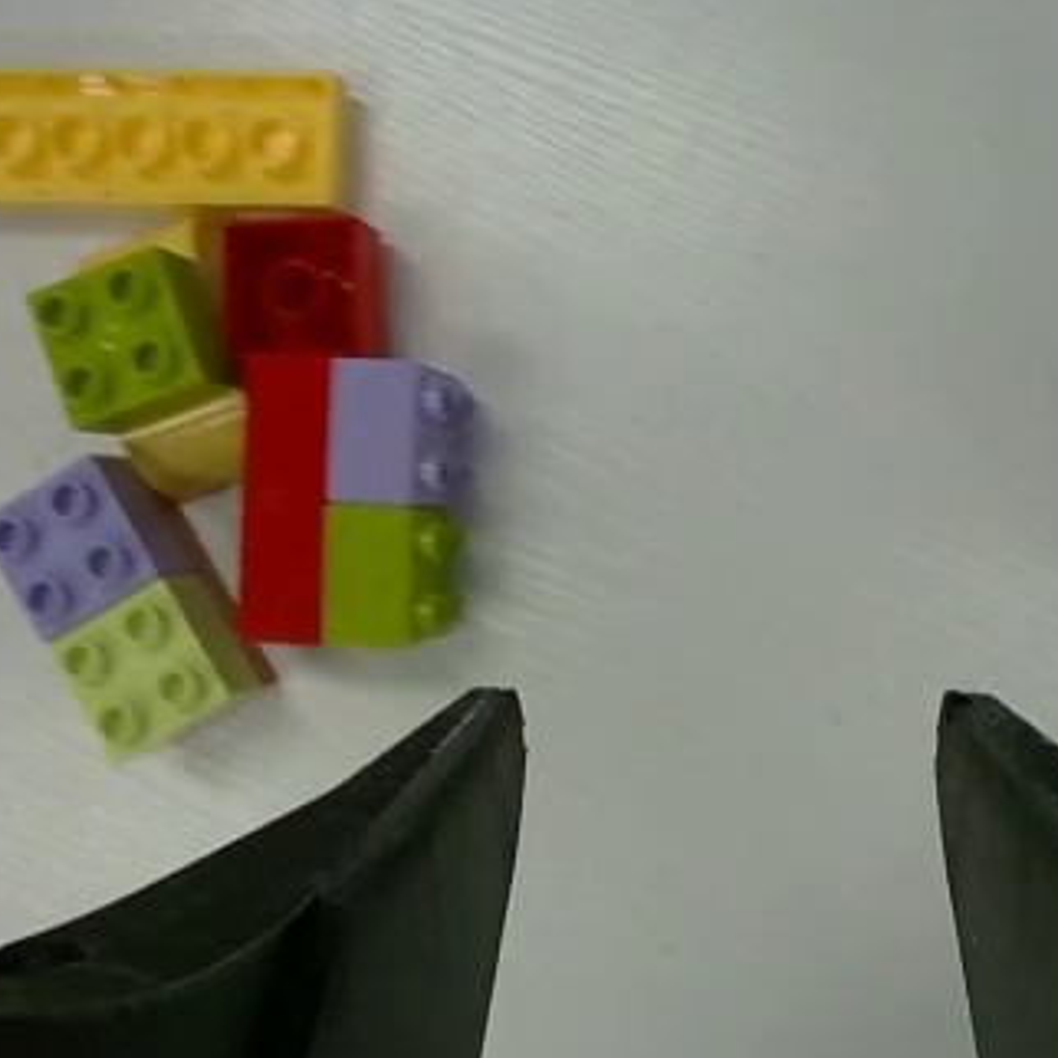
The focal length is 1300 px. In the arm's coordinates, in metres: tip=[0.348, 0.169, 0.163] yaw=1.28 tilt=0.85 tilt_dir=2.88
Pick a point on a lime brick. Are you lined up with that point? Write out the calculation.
Lime brick: at (389, 593)
Spot straight below the gripper: (757, 624)
Gap right in the image ~ -0.080 m
Gap up in the image ~ 0.008 m
Image right, in the arm's axes = (cos(yaw), sin(yaw)) = (cos(1.28), sin(1.28)) = (0.287, 0.958)
Image up, in the arm's axes = (-sin(yaw), cos(yaw)) = (-0.958, 0.287)
Move = gap right * image right + gap up * image up = -0.080 * (0.287, 0.958) + 0.008 * (-0.958, 0.287) = (-0.031, -0.074) m
Goal = tip + move = (0.348, 0.169) + (-0.031, -0.074) = (0.317, 0.095) m
Distance to move = sqrt((-0.031)**2 + (-0.074)**2) = 0.080 m
Lined up (within 0.02 m)? 0.080 >= 0.02, so no
